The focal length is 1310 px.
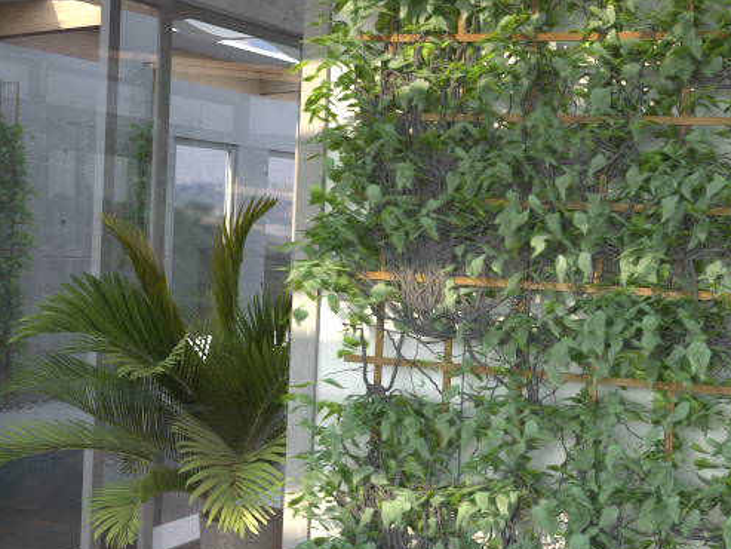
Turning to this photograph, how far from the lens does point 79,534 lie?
4168mm

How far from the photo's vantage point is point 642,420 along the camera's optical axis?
3225 mm

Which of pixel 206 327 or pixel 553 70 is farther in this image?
pixel 206 327

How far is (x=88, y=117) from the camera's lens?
4126mm

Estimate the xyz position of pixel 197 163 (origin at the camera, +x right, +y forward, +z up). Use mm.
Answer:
(-490, 3952, 326)

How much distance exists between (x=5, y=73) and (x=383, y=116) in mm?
1422

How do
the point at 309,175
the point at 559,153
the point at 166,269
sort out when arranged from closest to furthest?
the point at 559,153 < the point at 309,175 < the point at 166,269

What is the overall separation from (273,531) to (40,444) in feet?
2.80

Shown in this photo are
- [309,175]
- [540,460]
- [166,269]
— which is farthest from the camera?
[166,269]

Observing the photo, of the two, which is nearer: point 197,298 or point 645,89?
point 645,89

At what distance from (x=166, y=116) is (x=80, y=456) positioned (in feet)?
3.53

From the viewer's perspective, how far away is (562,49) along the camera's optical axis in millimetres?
3413

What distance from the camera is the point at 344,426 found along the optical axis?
136 inches

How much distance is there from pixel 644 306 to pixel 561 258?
0.23 meters

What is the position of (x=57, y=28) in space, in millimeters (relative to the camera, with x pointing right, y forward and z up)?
(-944, 4176, 758)

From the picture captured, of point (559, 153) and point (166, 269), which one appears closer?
point (559, 153)

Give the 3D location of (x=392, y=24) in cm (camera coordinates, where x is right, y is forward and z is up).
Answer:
(7, 349, 66)

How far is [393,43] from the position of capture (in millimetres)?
3489

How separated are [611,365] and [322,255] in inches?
32.3

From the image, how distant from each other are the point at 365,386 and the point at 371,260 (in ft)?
1.27

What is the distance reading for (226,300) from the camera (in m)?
3.92

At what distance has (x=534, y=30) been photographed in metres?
3.28

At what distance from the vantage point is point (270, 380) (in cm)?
385
